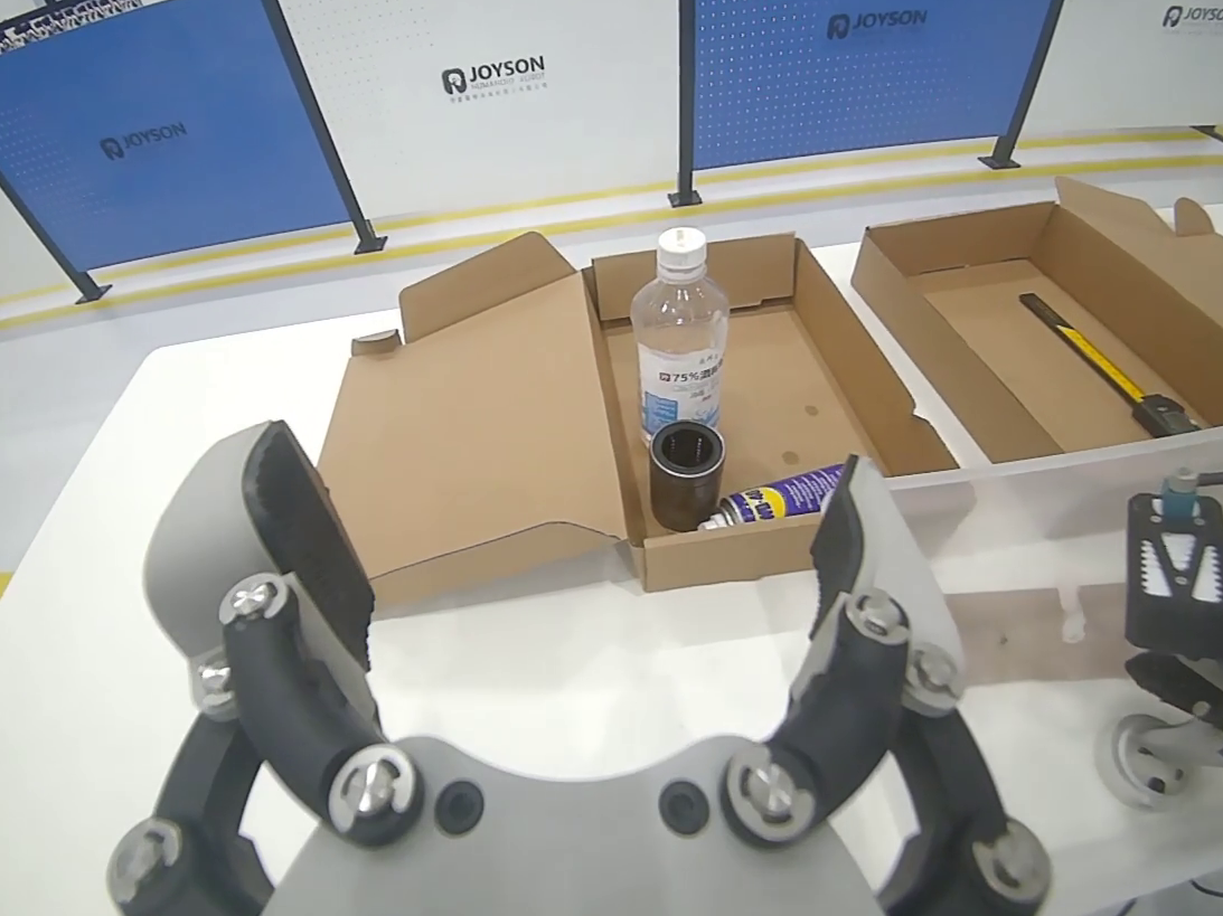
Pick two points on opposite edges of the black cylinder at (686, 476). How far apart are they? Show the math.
Real span ~ 4.8 cm
Opposite edges: (649, 477), (721, 476)
Span in pixels = sqrt((721 - 649)**2 + (477 - 476)**2) = 72 px
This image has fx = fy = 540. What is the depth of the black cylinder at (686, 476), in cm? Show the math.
Depth = focal length * real span / span in pixels = 540 * 4.8 / 72 = 36.0 cm
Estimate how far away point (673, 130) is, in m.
2.237
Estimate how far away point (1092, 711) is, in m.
0.287
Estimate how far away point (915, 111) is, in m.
2.196
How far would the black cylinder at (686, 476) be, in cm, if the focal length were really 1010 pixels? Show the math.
Depth = focal length * real span / span in pixels = 1010 * 4.8 / 72 = 67.3 cm
